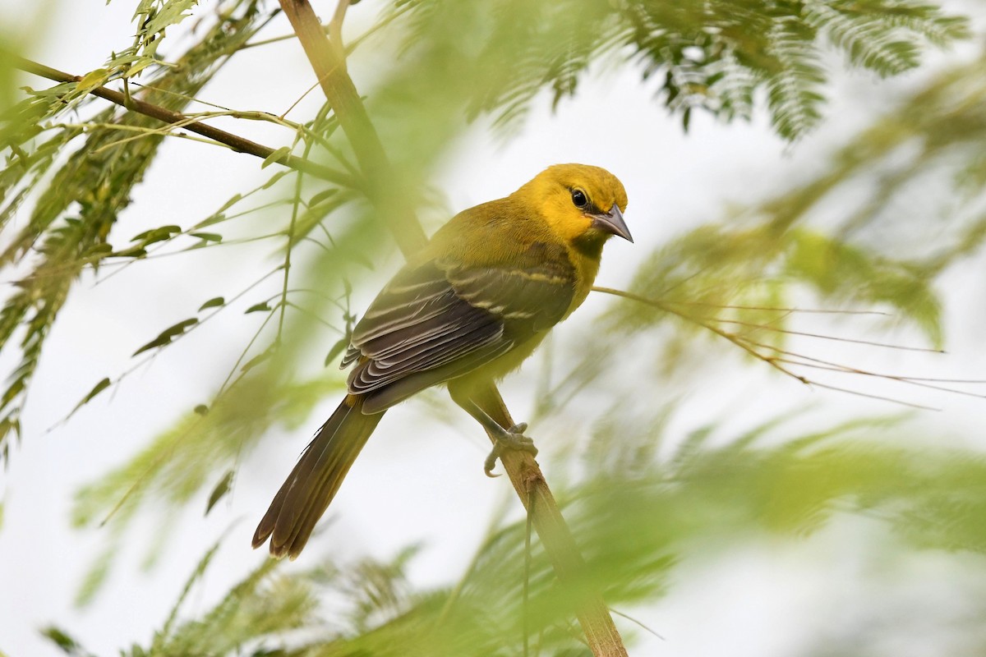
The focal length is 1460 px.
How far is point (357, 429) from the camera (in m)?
0.573
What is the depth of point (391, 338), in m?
0.599
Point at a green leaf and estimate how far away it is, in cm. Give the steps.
Position in the image: (168, 335)
Edges: (131, 356), (197, 319)
Size in pixels = √((197 − 131)² + (356 − 319)²) = 76 px
Physical size ≈ 2.4 cm
Depth = focal length × physical size / size in pixels = 1460 × 2.4 / 76 = 46.1 cm
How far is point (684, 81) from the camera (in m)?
0.484
